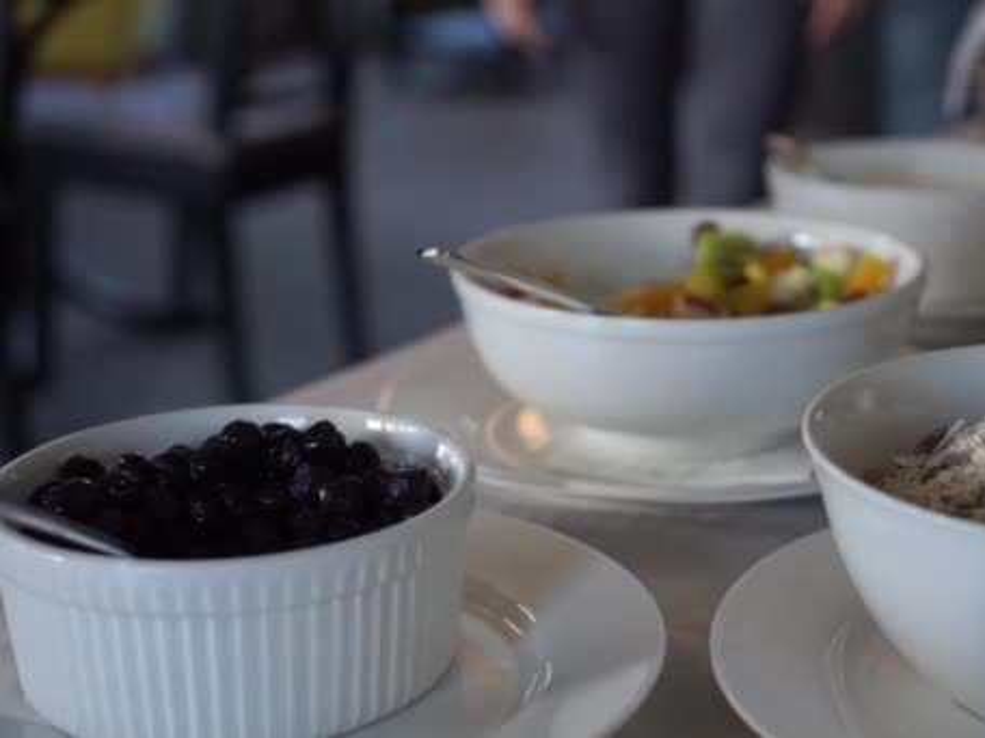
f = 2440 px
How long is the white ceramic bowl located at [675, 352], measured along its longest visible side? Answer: 0.208 m
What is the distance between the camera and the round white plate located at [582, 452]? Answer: 1.199 m
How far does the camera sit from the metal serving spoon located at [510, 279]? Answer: 1.172 m
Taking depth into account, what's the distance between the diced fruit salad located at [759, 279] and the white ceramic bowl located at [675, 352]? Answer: 0.157 m
